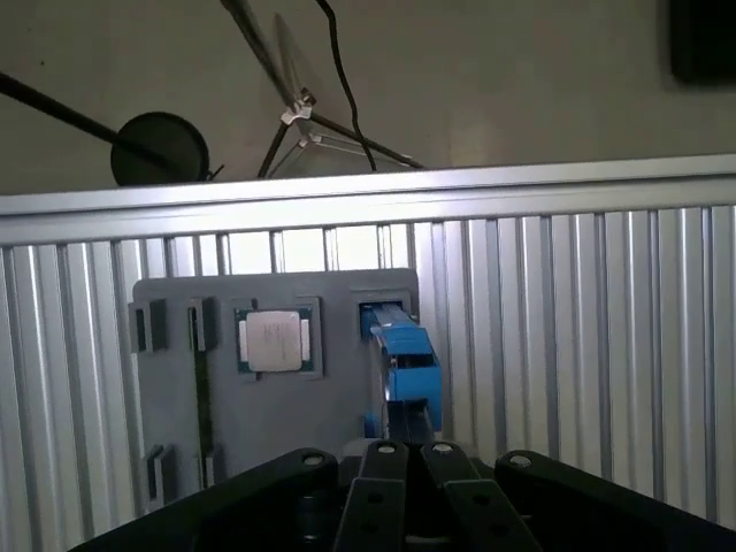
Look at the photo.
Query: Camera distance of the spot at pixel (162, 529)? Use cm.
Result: around 7.6 centimeters
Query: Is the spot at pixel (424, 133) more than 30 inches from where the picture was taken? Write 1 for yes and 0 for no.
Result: 1
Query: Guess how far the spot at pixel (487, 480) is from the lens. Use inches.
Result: around 3.6 inches
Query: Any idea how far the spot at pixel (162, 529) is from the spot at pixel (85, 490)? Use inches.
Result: around 13.5 inches
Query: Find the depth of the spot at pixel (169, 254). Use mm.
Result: around 334 millimeters
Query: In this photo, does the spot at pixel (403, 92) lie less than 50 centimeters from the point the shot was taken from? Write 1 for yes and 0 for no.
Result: 0
